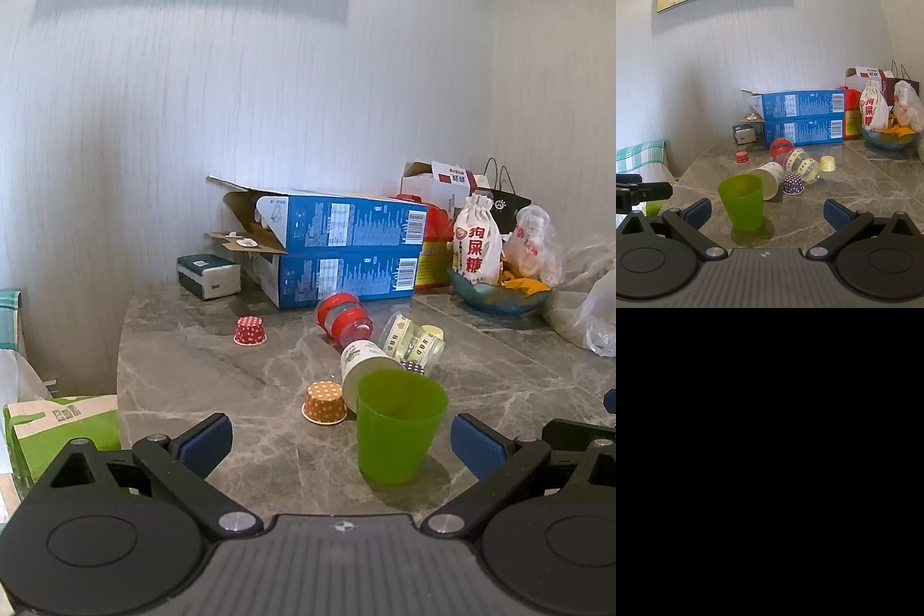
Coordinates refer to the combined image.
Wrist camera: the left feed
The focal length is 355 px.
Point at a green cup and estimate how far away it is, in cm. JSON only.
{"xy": [399, 426], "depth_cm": 25.2}
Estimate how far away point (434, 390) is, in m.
0.286
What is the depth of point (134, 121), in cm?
54.5
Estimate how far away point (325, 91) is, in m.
0.723
